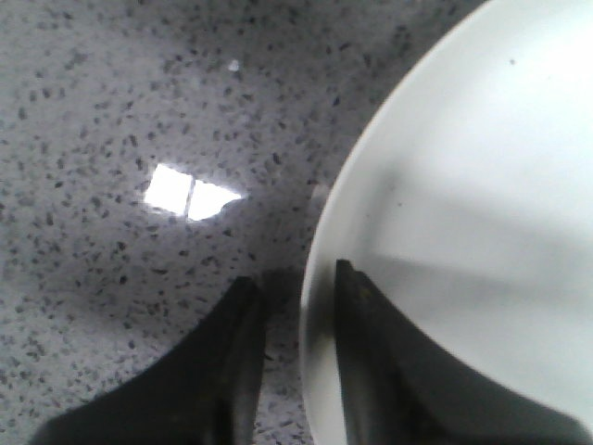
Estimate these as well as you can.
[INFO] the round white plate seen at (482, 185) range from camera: 11.9 cm
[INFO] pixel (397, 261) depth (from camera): 12.2 cm
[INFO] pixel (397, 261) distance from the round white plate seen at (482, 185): 3.0 cm
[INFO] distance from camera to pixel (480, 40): 10.9 cm
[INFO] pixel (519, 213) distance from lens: 12.1 cm
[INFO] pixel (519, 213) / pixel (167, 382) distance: 9.6 cm
